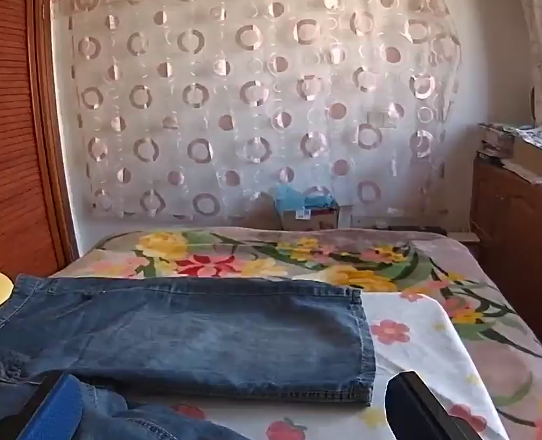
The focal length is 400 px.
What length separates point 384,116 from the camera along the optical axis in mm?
2020

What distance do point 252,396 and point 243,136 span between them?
1933 millimetres

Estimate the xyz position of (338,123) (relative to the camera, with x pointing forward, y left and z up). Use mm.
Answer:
(2054, -356, 506)

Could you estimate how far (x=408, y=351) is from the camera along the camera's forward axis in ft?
1.08

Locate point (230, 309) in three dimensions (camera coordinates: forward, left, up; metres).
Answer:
(0.363, 0.037, -0.082)

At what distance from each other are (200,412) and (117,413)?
0.193 feet

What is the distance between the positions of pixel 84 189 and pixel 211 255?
4.231ft

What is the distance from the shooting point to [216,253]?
4.566 feet

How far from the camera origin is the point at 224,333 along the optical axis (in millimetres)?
328

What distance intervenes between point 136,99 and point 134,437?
2.16 metres

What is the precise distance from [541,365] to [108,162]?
223.1cm

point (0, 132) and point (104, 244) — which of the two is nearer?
point (0, 132)

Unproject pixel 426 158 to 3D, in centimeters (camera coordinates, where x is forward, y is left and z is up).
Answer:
(204.3, -83.5, 34.4)

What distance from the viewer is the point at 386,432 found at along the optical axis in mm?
237

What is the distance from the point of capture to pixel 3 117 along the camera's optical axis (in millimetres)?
1106

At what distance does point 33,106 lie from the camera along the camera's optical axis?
1.27 m

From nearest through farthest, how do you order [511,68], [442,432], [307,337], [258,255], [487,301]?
[442,432] → [307,337] → [487,301] → [258,255] → [511,68]

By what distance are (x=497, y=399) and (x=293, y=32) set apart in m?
1.90

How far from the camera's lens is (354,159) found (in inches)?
82.15

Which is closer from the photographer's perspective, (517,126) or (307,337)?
(307,337)

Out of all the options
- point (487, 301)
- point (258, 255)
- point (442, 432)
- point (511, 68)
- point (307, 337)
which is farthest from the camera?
point (511, 68)

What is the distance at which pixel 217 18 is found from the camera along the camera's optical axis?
1967 mm

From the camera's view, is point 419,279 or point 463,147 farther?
point 463,147
